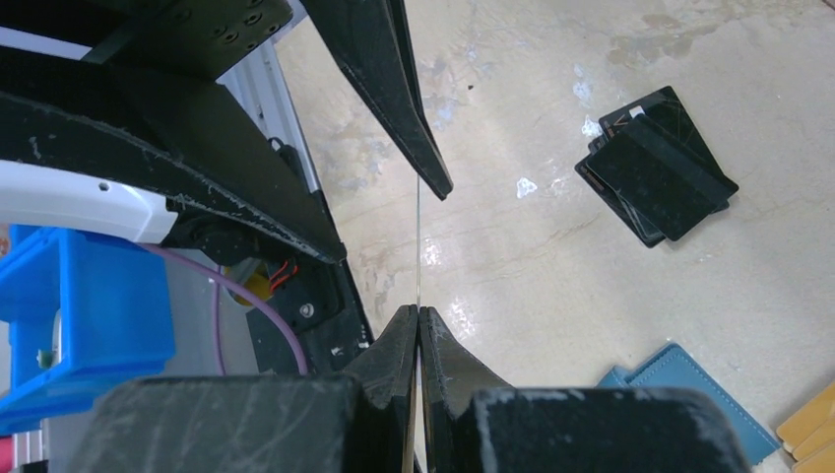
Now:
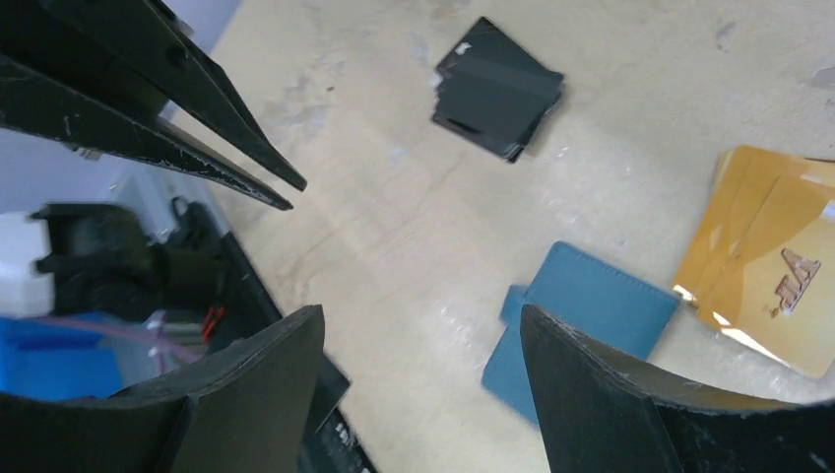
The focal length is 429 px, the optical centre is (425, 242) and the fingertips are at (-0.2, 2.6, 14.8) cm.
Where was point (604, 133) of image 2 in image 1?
[755, 257]
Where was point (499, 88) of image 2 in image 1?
[664, 171]
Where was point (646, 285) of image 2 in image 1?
[750, 418]
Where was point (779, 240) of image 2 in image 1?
out of view
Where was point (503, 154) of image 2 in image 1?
[643, 236]
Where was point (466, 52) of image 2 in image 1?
[638, 117]
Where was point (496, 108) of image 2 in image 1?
[654, 190]
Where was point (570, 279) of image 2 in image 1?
[675, 381]
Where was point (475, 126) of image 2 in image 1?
[623, 197]
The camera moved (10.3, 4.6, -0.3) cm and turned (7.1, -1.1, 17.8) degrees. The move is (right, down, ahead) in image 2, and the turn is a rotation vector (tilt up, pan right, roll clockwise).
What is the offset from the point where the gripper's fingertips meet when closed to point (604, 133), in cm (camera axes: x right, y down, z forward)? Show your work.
In image 1: (755, 257)
Lens distortion: small
Corrected for the turn = (755, 257) rotated by (-7.1, 1.1, -17.8) degrees = (764, 206)
Parallax in x = 764 - 604 = 160 px
Pixels from centre = 764 - 425 = 339 px
Depth = (focal length * move right - pixels from centre * move ahead) / parallax = (429 * 10.3 - 339 * (-0.3)) / 160 = (4418.7 - (-101.7)) / 160 = 4520.4 / 160 = 28.3 cm
Right of the camera = (x - centre x) * depth / focal length = (604 - 425) * 28.3 / 429 = 11.8 cm
Down from the camera = (y - centre y) * depth / focal length = (133 - 242) * 28.3 / 429 = -7.2 cm
From the fingertips = (right, down, depth) - fingertips = (11.8, -7.2, 28.3) - (-0.2, 2.6, 14.8) = (12.0, -9.8, 13.5) cm
Is that point where the fingertips would close? no
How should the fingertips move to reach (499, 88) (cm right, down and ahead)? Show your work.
In image 1: (664, 171)
Lens distortion: small
Corrected for the turn = (664, 171) rotated by (-7.1, 1.1, -17.8) degrees = (644, 154)
Parallax in x = 644 - 499 = 145 px
Pixels from centre = 644 - 425 = 219 px
Depth = (focal length * move right - pixels from centre * move ahead) / parallax = (429 * 10.3 - 219 * (-0.3)) / 145 = (4418.7 - (-65.7)) / 145 = 4484.4 / 145 = 30.9 cm
Right of the camera = (x - centre x) * depth / focal length = (499 - 425) * 30.9 / 429 = 5.3 cm
Down from the camera = (y - centre y) * depth / focal length = (88 - 242) * 30.9 / 429 = -11.1 cm
From the fingertips = (right, down, depth) - fingertips = (5.3, -11.1, 30.9) - (-0.2, 2.6, 14.8) = (5.5, -13.7, 16.1) cm
Is that point where the fingertips would close? no
